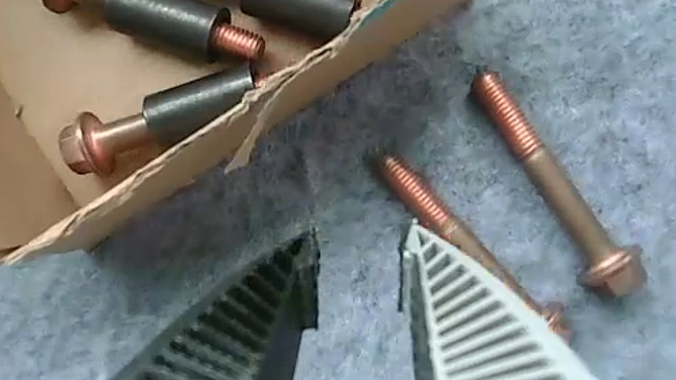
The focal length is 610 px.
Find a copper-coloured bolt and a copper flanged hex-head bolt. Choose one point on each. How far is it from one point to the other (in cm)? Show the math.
Copper-coloured bolt: pixel (408, 185), depth ~ 18.8 cm
Copper flanged hex-head bolt: pixel (615, 272), depth ~ 17.4 cm
Gap across the image ~ 6.2 cm
Depth gap = 18.8 - 17.4 = 1.4 cm
Total distance = sqrt(gap across the image**2 + depth gap**2) = sqrt(6.2**2 + 1.4**2) = 6.4 cm
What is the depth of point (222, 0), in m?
0.20
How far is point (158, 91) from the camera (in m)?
0.20
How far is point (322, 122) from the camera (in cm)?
19.9
